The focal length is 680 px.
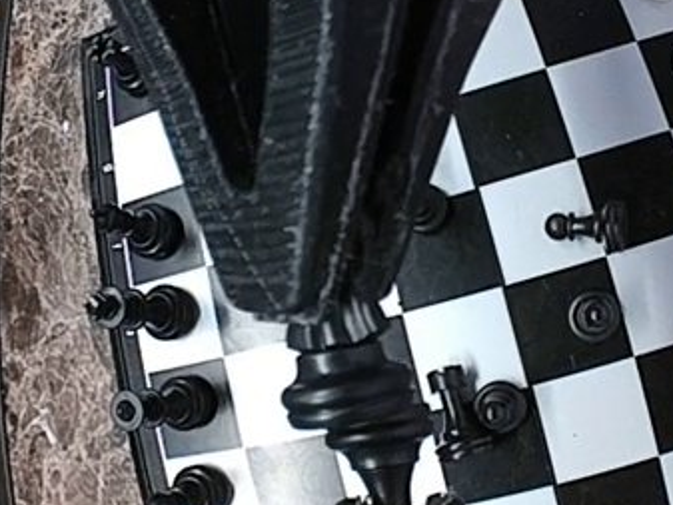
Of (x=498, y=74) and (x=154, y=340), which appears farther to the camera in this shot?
(x=154, y=340)

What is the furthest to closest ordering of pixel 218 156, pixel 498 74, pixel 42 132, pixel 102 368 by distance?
1. pixel 42 132
2. pixel 102 368
3. pixel 498 74
4. pixel 218 156

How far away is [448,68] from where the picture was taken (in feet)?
0.275

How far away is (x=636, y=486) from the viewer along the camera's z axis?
18.4cm

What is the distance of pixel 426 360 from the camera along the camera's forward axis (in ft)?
0.682

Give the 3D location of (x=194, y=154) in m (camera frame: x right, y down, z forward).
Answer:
(-0.019, -0.013, 0.088)

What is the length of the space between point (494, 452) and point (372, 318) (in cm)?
12.7

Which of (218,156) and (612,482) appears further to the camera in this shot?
(612,482)

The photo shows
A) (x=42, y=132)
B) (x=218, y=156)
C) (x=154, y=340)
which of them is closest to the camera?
(x=218, y=156)

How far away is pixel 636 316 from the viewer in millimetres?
189

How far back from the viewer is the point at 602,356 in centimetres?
19.1

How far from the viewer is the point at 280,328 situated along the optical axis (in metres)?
0.224

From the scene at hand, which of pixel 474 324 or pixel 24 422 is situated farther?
pixel 24 422

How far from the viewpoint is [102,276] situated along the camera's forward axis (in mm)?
249

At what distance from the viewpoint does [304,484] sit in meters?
0.215

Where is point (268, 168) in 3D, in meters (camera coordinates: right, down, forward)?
(-0.008, -0.010, 0.079)

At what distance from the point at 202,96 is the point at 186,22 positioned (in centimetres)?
1.2

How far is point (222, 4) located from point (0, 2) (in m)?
0.285

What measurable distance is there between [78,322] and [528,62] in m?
0.200

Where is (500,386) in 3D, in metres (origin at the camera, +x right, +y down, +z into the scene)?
(0.047, 0.040, 0.195)

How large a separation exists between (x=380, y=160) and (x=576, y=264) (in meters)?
0.129

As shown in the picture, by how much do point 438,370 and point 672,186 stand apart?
0.090m

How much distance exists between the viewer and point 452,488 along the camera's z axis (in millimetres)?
201
